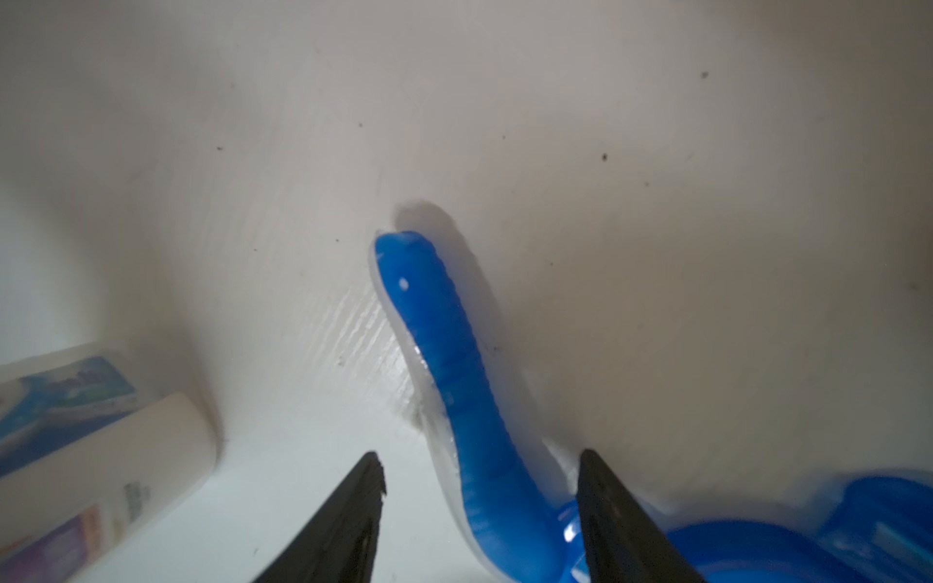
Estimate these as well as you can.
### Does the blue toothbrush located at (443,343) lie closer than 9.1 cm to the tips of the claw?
yes

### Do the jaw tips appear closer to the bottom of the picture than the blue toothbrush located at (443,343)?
yes

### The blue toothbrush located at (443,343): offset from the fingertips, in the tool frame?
left 0.9 cm, then up 3.6 cm, then forward 0.9 cm

